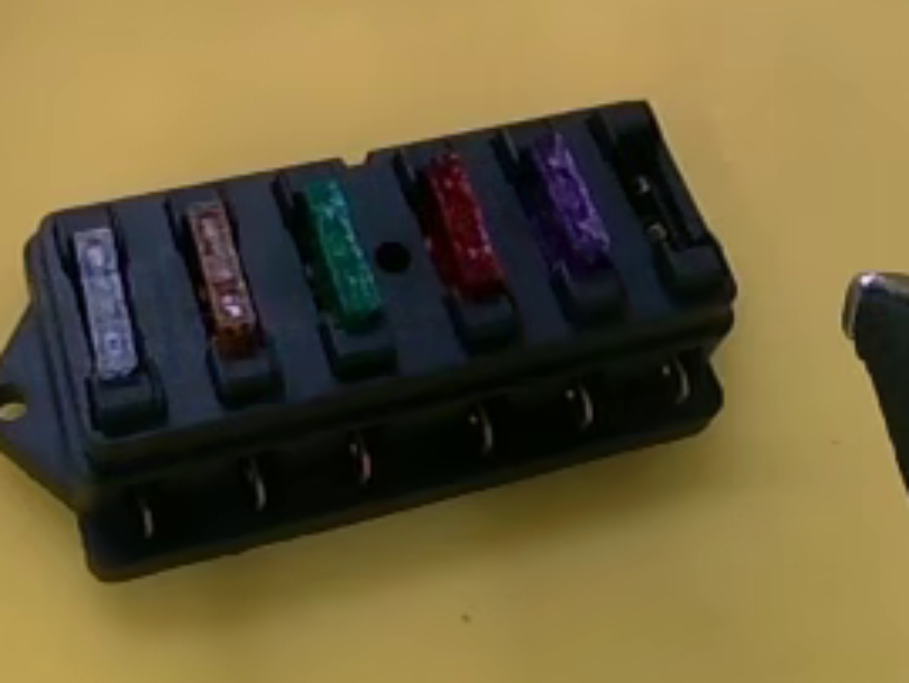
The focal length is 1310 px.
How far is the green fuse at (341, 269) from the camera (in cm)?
18.1
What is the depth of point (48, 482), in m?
0.18
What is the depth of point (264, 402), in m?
0.16
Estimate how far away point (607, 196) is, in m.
0.18
